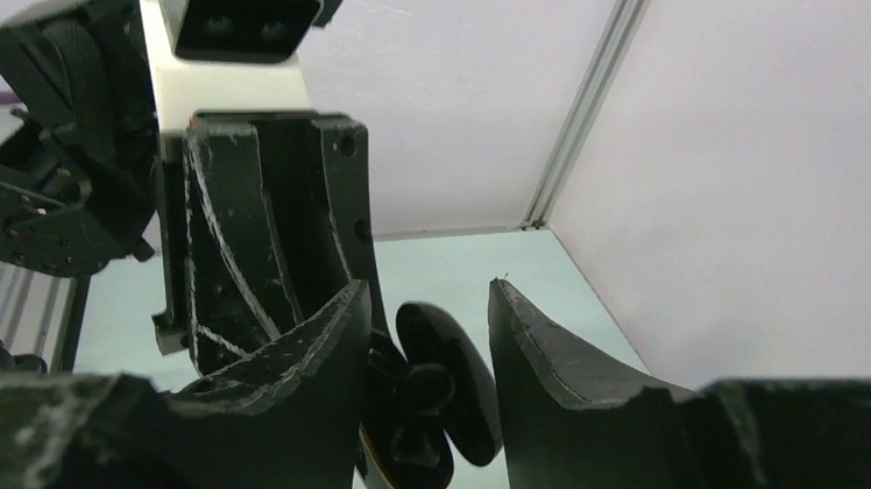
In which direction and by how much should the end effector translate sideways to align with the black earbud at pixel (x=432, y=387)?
0.1 cm right
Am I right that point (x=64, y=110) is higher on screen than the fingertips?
yes
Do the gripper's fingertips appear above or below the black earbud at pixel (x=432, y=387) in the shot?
above
